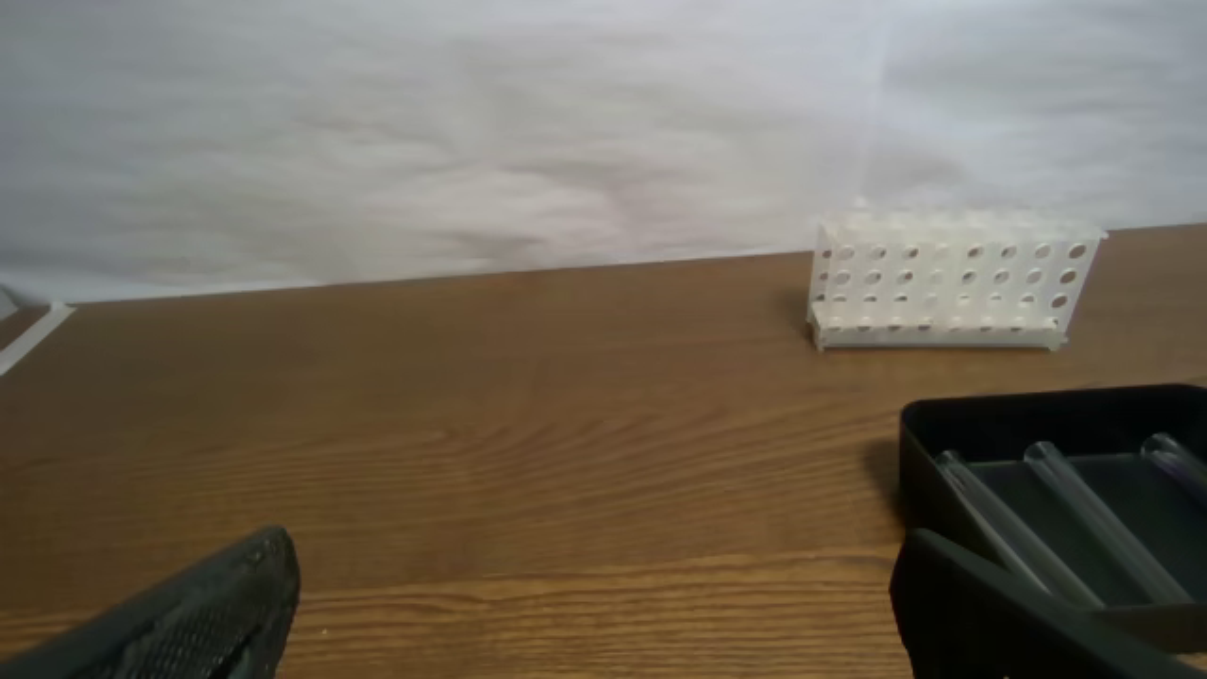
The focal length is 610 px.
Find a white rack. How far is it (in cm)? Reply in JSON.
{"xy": [932, 280], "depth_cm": 45.1}
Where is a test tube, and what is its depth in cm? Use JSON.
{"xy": [1058, 474], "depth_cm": 33.3}
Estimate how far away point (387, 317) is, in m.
0.568
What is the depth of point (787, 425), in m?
0.396
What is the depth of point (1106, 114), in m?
0.586
